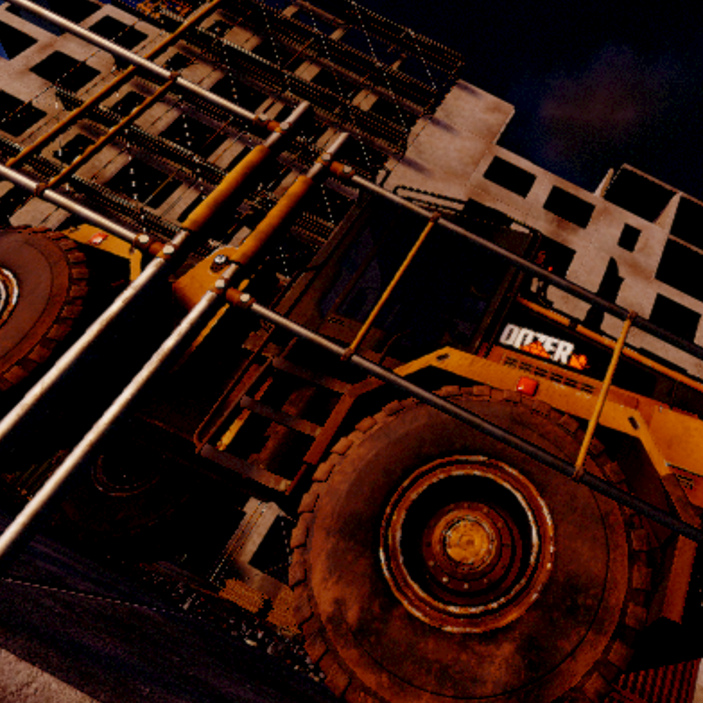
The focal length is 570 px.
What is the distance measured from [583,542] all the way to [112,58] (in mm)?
39260

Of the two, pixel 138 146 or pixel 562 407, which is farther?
pixel 138 146

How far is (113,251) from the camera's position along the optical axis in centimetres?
506

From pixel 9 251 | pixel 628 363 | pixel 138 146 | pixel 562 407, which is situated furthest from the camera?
pixel 138 146

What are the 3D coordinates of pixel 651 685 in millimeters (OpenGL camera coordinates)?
(8241, -9169, -14678)

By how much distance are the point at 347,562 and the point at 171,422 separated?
2607 millimetres

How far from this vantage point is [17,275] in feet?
15.8

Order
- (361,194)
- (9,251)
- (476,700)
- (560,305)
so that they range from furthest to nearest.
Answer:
(560,305) → (361,194) → (9,251) → (476,700)

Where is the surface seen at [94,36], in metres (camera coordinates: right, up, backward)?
(-0.72, 0.90, -1.77)

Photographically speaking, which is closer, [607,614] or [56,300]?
[607,614]

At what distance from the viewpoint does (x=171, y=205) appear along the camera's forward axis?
1193 inches

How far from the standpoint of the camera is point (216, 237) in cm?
3539

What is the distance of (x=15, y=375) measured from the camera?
4260 mm

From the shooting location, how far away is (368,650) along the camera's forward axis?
2.77 meters

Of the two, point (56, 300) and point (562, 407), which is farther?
point (56, 300)

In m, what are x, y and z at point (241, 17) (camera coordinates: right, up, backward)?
(-6.55, 20.81, -37.05)

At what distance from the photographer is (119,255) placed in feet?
16.5

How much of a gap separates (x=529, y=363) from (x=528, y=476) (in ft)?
5.67

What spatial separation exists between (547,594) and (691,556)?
0.84 metres

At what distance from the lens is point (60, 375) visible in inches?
51.2

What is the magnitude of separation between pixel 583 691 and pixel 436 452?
1.36 meters

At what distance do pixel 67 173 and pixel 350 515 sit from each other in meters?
2.21

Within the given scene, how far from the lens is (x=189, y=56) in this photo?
35.4 metres
